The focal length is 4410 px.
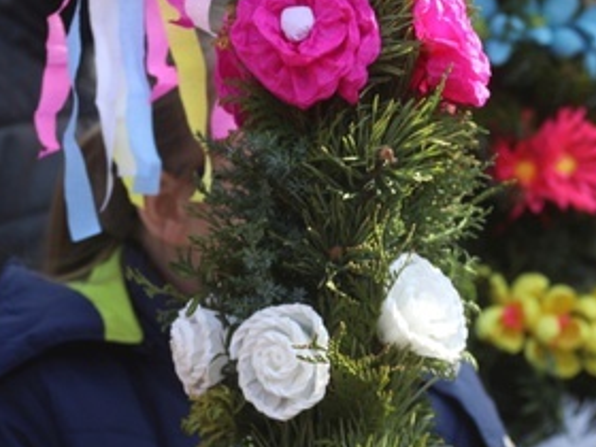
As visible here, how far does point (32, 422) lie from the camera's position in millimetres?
5994

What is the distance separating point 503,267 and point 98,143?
161 cm

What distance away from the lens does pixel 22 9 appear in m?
7.85

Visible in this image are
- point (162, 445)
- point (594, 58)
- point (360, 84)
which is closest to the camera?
point (360, 84)

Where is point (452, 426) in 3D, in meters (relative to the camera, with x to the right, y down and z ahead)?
(0.21, 0.27, 5.94)

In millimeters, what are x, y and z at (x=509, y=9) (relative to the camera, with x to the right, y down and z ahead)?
(377, -381, 7885)

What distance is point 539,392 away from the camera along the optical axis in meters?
7.80

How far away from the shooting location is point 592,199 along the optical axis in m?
7.74

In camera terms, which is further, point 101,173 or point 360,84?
point 101,173

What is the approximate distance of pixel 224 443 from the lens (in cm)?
494

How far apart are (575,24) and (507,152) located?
26 cm

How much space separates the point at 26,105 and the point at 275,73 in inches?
115

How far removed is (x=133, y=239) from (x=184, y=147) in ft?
0.78

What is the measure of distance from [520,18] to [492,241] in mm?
439

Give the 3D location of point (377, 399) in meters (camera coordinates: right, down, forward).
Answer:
(0.09, 0.19, 4.81)

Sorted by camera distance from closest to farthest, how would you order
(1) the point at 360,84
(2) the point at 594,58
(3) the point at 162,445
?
(1) the point at 360,84
(3) the point at 162,445
(2) the point at 594,58

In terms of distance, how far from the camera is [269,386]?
4672 millimetres

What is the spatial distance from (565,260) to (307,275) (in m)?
3.11

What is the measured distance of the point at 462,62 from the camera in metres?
4.85

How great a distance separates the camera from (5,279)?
620 centimetres

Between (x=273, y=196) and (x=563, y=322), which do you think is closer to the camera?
(x=273, y=196)

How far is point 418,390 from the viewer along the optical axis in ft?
16.3
